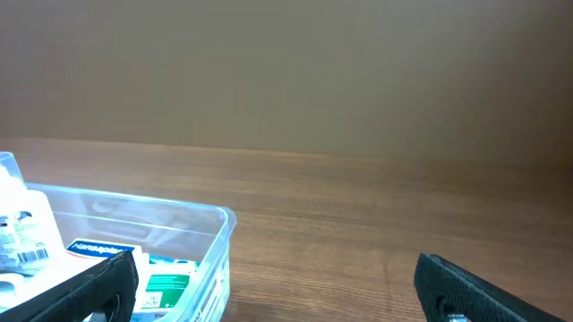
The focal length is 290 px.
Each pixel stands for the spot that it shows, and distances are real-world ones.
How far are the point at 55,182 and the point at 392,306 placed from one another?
57.6cm

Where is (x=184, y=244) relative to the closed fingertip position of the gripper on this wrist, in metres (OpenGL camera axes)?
(-0.106, -0.056, -0.215)

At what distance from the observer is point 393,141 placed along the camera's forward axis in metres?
0.601

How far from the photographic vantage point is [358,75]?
549 millimetres

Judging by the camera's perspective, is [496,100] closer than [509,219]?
No

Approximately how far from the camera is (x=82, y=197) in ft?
1.005

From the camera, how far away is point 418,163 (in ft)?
1.938

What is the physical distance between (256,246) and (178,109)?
15.69 inches

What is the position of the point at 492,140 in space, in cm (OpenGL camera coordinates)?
(41.6, 3.8, -57.3)

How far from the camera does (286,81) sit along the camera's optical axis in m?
0.573

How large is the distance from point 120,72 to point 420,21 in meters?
0.596

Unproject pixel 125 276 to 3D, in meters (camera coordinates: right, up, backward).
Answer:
(-0.047, -0.035, -0.086)

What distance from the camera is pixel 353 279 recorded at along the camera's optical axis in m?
0.324

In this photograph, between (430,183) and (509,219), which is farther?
(430,183)

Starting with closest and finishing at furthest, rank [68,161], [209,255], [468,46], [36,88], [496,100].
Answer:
[209,255] < [468,46] < [496,100] < [68,161] < [36,88]

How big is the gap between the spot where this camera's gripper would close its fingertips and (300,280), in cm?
24.9

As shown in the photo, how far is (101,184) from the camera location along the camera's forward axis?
0.507 meters

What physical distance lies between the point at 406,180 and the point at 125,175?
51.9 centimetres

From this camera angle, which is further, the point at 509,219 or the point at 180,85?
the point at 180,85

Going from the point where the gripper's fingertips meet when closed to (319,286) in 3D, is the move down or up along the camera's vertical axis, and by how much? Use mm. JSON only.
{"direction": "down", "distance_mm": 103}

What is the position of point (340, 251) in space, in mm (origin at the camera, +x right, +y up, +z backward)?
(71, -115, -363)

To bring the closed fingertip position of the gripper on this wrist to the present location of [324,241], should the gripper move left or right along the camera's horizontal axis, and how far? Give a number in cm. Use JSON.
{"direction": "right", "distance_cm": 5.4}

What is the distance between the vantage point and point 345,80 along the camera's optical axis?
1.827 ft

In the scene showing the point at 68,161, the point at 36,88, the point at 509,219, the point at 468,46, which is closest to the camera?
the point at 509,219

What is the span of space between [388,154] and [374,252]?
30.2 cm

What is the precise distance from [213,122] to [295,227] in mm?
340

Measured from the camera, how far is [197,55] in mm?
573
